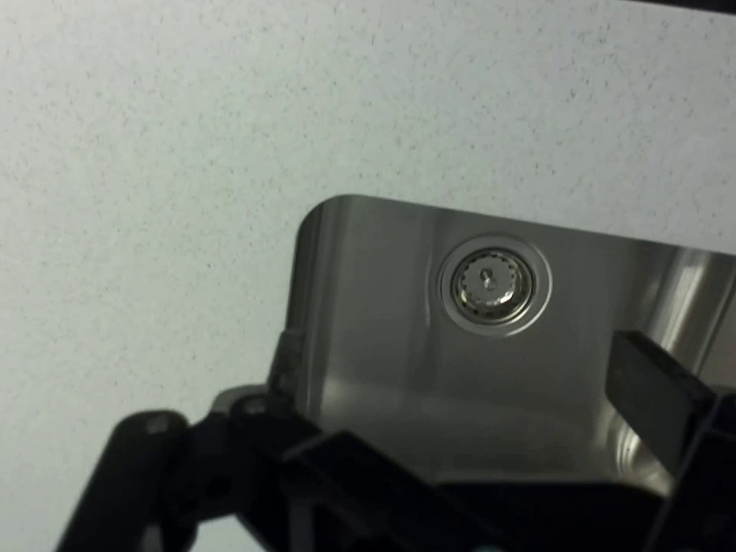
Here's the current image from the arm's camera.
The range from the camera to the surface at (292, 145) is 40.5 centimetres.
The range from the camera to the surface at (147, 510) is 8.6 centimetres.
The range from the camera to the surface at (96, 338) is 46.6 centimetres.
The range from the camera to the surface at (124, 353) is 47.0 centimetres.
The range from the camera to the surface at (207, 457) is 11.0 centimetres.
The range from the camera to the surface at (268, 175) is 41.3 centimetres.
